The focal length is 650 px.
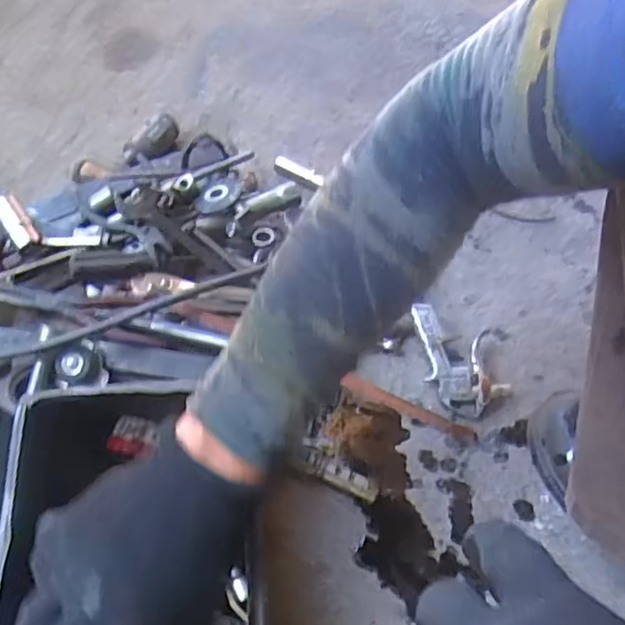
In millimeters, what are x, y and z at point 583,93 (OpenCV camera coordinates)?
(105, -85, 252)

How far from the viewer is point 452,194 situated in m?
0.328

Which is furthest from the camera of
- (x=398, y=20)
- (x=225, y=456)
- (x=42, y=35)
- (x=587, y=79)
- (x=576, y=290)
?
(x=398, y=20)

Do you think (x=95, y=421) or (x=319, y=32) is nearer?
(x=95, y=421)

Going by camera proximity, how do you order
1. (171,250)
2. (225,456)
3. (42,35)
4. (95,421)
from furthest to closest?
(42,35), (171,250), (95,421), (225,456)

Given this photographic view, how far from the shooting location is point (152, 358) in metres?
0.603

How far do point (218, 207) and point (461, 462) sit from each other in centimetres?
34.2

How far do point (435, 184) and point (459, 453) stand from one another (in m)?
0.349

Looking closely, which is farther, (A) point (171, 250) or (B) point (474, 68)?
(A) point (171, 250)

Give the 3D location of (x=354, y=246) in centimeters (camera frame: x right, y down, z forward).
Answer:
(2.2, -3.4, 33.5)

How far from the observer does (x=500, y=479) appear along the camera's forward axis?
0.596 meters

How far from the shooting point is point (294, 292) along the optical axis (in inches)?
13.58

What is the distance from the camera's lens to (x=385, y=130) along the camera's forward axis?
33.3 centimetres

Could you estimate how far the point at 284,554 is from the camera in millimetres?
538

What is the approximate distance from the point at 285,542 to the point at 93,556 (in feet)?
0.842

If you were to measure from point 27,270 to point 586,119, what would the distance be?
516mm

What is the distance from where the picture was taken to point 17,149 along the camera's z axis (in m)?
0.755

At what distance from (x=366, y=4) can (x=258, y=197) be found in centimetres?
50.4

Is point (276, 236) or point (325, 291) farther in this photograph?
point (276, 236)

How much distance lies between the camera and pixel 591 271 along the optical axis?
72.9 centimetres

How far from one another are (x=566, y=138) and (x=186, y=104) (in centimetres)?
65.3

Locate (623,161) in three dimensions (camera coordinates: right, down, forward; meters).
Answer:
(0.119, -0.058, 0.250)

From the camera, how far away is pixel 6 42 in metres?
0.848
